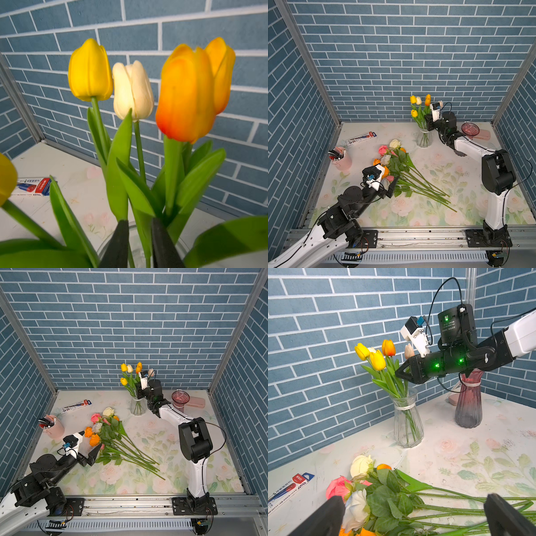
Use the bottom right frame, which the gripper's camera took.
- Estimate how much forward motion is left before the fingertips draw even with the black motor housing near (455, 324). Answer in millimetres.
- about 294 millimetres
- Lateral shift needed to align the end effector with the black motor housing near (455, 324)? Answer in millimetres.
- 88 millimetres to the right
